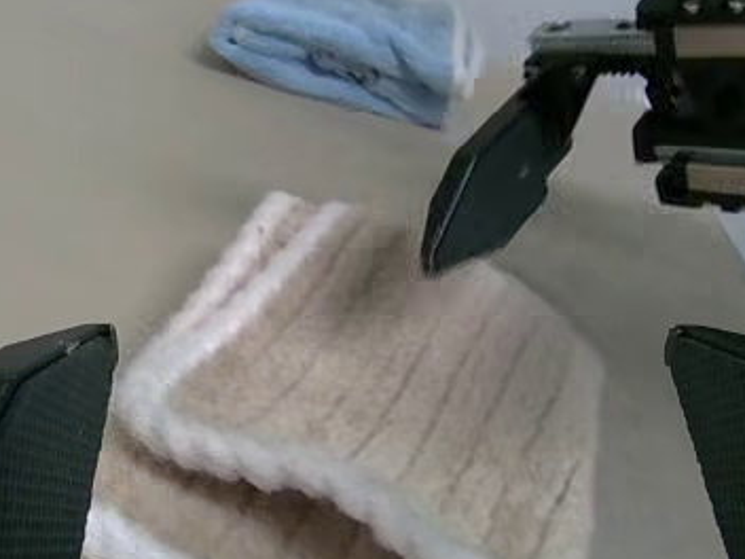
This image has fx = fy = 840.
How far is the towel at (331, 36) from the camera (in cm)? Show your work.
Actual span ~ 14.5 cm
Endpoints: (228, 9), (477, 75)
Span in pixels = sqrt((477 - 228)**2 + (75 - 9)**2) = 258 px
Depth = focal length * actual span / span in pixels = 840 * 14.5 / 258 = 47.2 cm
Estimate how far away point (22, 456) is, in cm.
7.4
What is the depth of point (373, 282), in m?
0.26
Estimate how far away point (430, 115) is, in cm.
47.9
